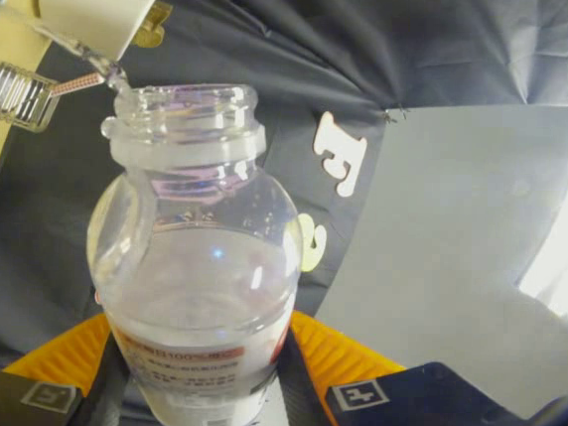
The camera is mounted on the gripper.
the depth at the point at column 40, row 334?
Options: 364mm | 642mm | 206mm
642mm
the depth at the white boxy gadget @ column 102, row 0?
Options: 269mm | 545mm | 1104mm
269mm
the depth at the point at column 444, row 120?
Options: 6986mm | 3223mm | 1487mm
1487mm
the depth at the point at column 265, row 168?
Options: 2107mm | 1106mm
1106mm
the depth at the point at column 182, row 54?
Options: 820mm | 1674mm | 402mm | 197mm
820mm
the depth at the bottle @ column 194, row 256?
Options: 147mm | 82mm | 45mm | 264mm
82mm
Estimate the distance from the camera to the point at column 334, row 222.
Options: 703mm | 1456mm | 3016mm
1456mm
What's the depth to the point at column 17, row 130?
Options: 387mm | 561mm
561mm
